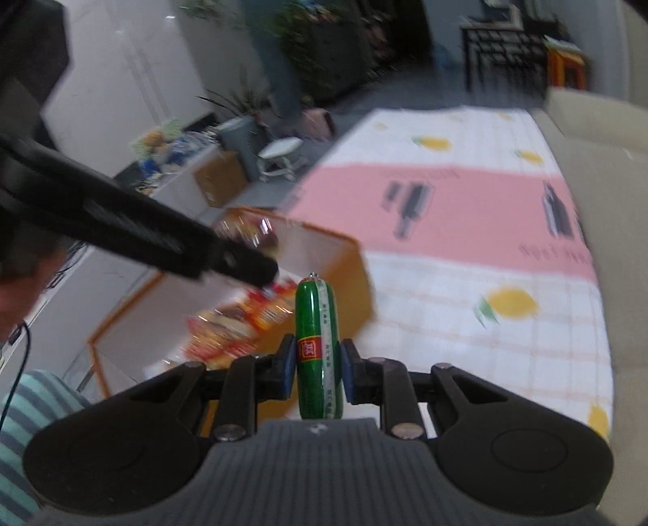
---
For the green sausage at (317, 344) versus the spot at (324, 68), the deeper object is the spot at (324, 68).
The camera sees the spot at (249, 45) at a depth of 203.6 cm.
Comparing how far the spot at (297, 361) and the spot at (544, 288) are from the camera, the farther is the spot at (544, 288).
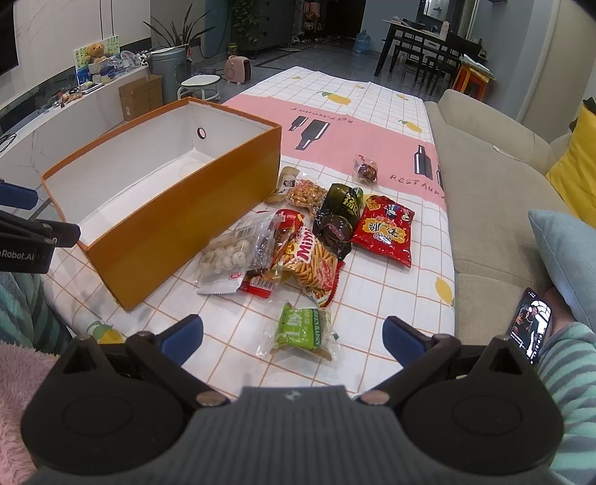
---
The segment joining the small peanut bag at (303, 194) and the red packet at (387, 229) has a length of 13.6 cm.
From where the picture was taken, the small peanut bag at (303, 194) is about 41.8 cm away.
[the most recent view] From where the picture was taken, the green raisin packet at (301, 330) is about 25.8 cm away.
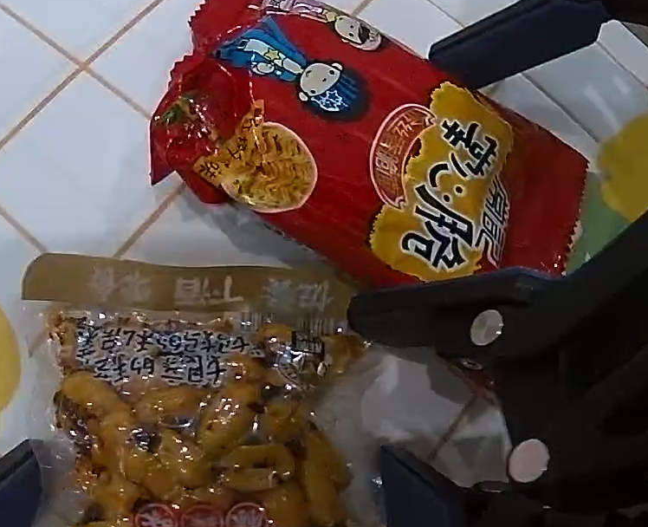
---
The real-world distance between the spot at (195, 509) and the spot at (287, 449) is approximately 2.5 cm.
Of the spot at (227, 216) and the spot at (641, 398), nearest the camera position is the spot at (641, 398).
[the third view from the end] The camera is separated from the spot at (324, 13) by 254.8 cm.
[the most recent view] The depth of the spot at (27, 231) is 16.1 cm.
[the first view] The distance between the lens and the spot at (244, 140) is 166.5 cm.
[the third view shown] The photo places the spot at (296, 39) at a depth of 15.2 cm.
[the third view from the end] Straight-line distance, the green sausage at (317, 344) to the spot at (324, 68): 322.5 cm.
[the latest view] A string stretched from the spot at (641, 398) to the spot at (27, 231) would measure 15.0 cm.
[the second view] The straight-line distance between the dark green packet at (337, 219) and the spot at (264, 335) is 18.6 cm.
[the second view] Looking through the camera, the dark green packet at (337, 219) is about 38.3 cm away.
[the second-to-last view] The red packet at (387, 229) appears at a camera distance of 38.8 cm.
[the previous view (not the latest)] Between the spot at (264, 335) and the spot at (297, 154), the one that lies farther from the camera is the spot at (297, 154).
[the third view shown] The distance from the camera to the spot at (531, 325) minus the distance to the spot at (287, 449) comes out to -5.1 cm.
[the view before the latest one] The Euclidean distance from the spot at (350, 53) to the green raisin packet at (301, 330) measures 471.4 cm.
